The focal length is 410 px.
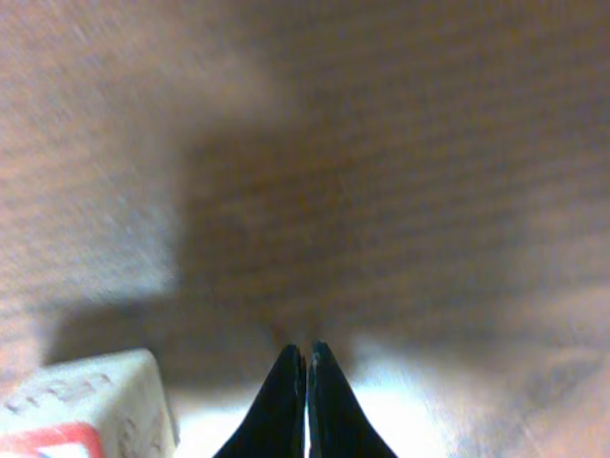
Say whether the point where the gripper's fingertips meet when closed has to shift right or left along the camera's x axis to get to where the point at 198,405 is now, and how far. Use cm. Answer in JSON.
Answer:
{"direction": "left", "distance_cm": 2.5}

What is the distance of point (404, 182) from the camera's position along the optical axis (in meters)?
0.098

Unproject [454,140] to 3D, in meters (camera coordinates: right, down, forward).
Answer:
(0.035, -0.021, 0.097)

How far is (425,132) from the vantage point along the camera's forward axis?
0.097 m

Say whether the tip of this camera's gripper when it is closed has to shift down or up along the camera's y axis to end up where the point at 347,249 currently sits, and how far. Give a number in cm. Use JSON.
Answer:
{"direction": "up", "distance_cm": 2.9}

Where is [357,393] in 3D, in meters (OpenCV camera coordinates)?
(0.013, 0.042, 0.104)

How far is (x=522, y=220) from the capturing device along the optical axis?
100 millimetres

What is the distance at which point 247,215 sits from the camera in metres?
0.098

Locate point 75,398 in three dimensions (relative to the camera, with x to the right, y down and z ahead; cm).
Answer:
(-4.7, 3.5, 8.4)

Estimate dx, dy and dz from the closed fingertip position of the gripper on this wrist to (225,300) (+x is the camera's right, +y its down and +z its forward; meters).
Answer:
(-0.018, -0.017, 0.006)

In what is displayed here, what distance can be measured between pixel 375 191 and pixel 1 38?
0.305ft

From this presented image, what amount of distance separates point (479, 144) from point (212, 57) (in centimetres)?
6.5

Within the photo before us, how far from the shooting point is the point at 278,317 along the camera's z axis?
101 millimetres

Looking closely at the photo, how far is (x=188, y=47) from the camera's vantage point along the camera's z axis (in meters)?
0.093

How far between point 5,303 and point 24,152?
37 millimetres

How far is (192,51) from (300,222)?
0.152ft

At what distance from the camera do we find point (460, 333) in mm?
103

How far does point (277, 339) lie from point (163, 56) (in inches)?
2.83

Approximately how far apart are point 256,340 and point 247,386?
0.012 m

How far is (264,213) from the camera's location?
0.322 feet

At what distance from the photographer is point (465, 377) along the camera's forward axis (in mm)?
104

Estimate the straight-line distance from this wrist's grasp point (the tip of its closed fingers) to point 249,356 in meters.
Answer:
0.015
